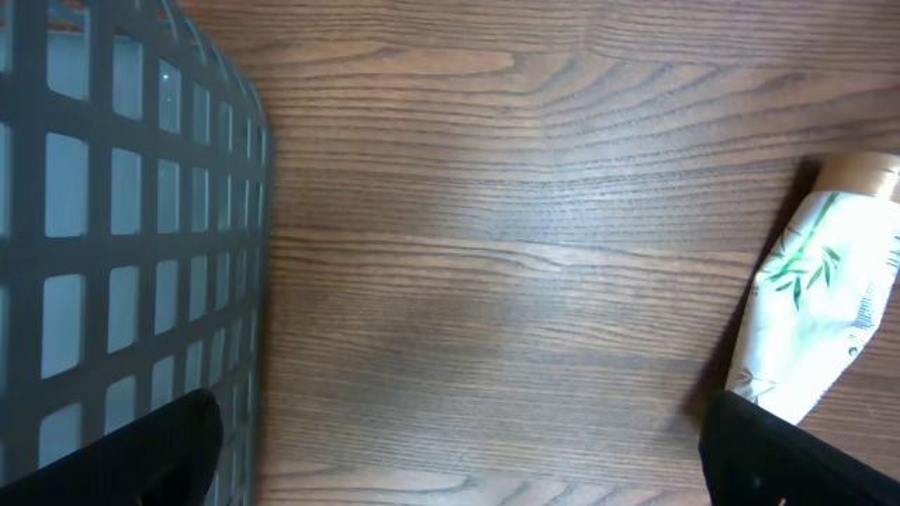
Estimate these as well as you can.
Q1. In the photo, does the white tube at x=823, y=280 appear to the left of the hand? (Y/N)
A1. N

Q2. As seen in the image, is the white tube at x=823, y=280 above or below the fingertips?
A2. In the image, the white tube at x=823, y=280 is above the fingertips.

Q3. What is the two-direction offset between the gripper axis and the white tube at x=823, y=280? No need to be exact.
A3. Go 22 centimeters right and 6 centimeters down.

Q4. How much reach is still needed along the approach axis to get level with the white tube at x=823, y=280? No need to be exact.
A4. It's 16 centimeters.

